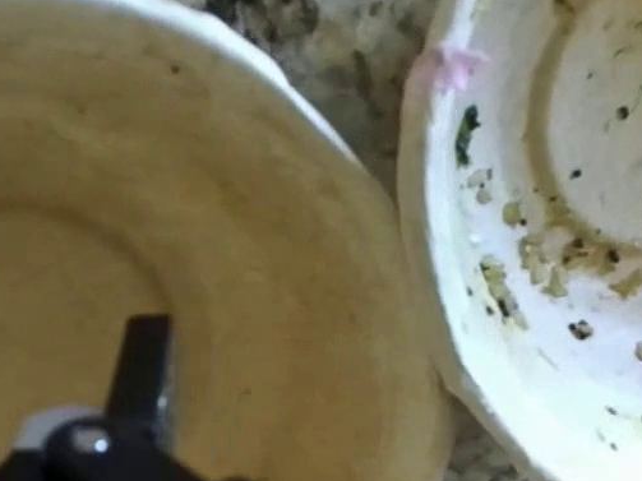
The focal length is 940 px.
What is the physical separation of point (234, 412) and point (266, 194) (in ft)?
0.203

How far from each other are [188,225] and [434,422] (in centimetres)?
7.9

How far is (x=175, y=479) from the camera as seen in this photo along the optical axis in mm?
103

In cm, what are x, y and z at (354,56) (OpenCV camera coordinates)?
(0.8, -4.8, 24.7)

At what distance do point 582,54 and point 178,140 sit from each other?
0.382 ft

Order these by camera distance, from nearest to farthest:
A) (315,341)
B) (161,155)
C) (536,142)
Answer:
(161,155) < (315,341) < (536,142)

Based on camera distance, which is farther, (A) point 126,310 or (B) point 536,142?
(B) point 536,142

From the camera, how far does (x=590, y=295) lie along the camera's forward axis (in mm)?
282

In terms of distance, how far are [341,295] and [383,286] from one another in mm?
15

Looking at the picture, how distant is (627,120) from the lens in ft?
0.894

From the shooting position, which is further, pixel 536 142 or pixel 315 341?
pixel 536 142

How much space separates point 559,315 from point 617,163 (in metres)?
0.046

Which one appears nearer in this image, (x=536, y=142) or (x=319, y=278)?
(x=319, y=278)

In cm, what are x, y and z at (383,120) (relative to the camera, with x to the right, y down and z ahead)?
(1.6, -3.2, 25.4)

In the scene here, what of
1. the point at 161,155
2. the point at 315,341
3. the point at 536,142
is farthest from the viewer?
the point at 536,142

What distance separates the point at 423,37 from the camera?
0.250 meters

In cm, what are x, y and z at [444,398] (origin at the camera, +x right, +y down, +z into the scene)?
(2.9, 3.7, 22.2)

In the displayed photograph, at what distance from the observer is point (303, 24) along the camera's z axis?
0.241 metres

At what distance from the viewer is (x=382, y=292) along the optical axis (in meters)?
0.230

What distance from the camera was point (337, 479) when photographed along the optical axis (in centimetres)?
23.4

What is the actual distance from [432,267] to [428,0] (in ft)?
0.257

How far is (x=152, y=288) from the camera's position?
24.3cm

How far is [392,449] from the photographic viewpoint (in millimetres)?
227
